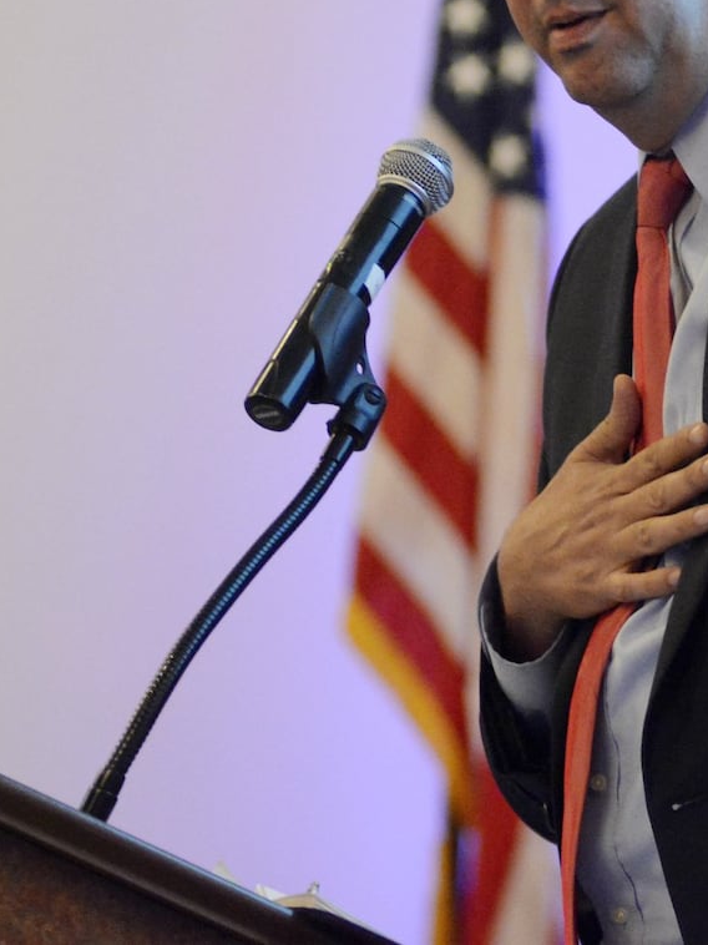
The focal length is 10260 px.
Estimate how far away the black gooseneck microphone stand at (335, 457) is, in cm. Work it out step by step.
Opposite edges: (379, 384), (87, 812)
Actual size parallel to the image plane ≈ 34.5 cm
Size in the image = √((379 − 87)² + (812 − 384)²) = 518 px
Distance = focal length × actual size / size in the image = 10260 × 34.5 / 518 = 683.3 cm
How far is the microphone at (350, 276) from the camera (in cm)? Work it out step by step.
Opposite edges: (439, 146), (277, 432)
Actual size parallel to the image plane ≈ 22.0 cm
Size in the image = √((439 − 277)² + (432 − 146)²) = 329 px
Distance = focal length × actual size / size in the image = 10260 × 22.0 / 329 = 686.1 cm
